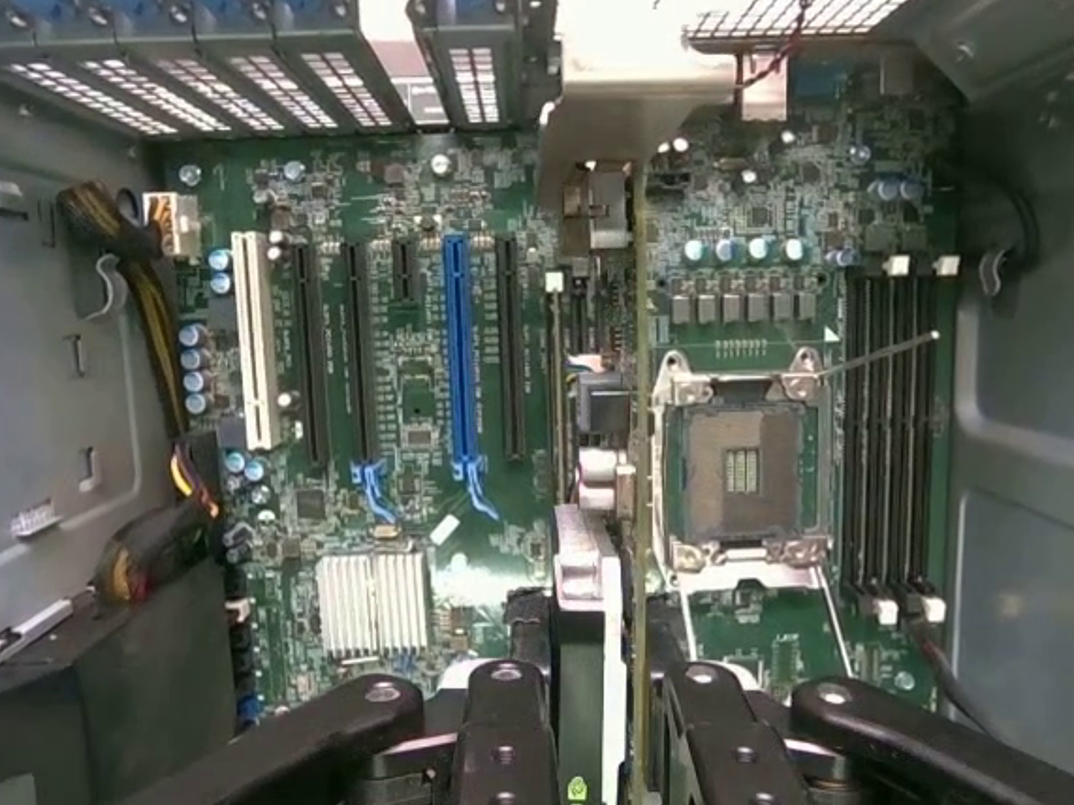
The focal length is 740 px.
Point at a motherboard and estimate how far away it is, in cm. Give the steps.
Location: (405, 362)
Opposite edges: (189, 400), (949, 385)
Size in the image = √((949 - 189)² + (400 - 385)²) = 760 px
Physical size ≈ 31.6 cm
Depth = focal length · physical size / size in the image = 740 · 31.6 / 760 = 30.8 cm
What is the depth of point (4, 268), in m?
0.212
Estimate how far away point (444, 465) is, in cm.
31.2
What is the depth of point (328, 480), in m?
0.311
